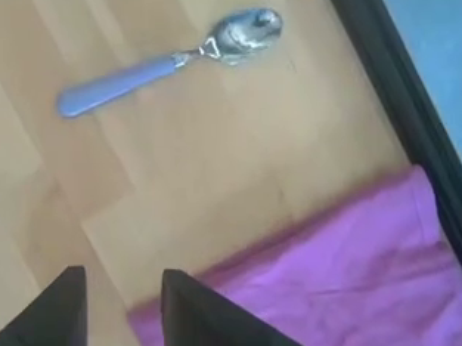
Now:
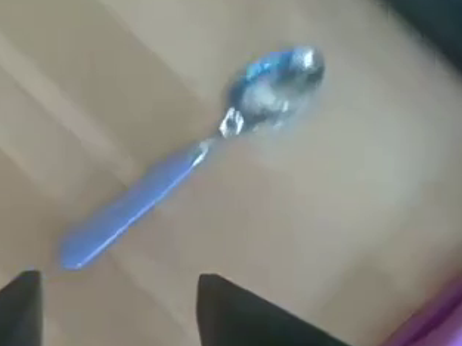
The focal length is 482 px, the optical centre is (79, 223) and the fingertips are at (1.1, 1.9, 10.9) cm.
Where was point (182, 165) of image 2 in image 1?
[166, 65]
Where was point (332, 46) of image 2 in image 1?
[291, 18]
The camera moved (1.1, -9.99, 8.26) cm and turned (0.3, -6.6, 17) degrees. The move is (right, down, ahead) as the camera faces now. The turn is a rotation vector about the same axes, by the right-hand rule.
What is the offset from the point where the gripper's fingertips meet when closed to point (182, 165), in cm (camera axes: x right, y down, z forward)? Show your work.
Same point in image 1: (166, 65)
Lens distortion: small
Without the rotation = (166, 65) rotated by (-0.3, 6.6, -17) degrees = (172, 37)
Disparity in y = 37 − 165 = -128 px
Pixels from centre = 37 − 223 = -186 px
Depth = (focal length × move down − pixels from centre × move ahead) / disparity = (482 × (-9.99) − (-186) × 8.26) / (-128) = (-4815.18 − (-1536.36)) / (-128) = -3278.82 / (-128) = 25.6 cm
Right of the camera = (x − centre x) × depth / focal length = (182 − 79) × 25.6 / 482 = 5.5 cm
Down from the camera = (y − centre y) × depth / focal length = (165 − 223) × 25.6 / 482 = -3.1 cm
From the fingertips = (right, down, depth) − fingertips = (5.5, -3.1, 25.6) − (1.1, 1.9, 10.9) = (4.4, -5.0, 14.7) cm
Between the fingers? no
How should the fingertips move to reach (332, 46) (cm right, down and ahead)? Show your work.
Same point in image 1: (291, 18)
Lens distortion: small
Without the rotation = (291, 18) rotated by (-0.3, 6.6, -17) degrees = (285, -54)
Disparity in y = -54 − 46 = -100 px
Pixels from centre = -54 − 223 = -277 px
Depth = (focal length × move down − pixels from centre × move ahead) / disparity = (482 × (-9.99) − (-277) × 8.26) / (-100) = (-4815.18 − (-2288.02)) / (-100) = -2527.16 / (-100) = 25.3 cm
Right of the camera ≈ 13.5 cm
Down from the camera ≈ -9.4 cm
From the fingertips = (right, down, depth) − fingertips = (13.5, -9.4, 25.3) − (1.1, 1.9, 10.9) = (12.4, -11.3, 14.4) cm
Between the fingers? no
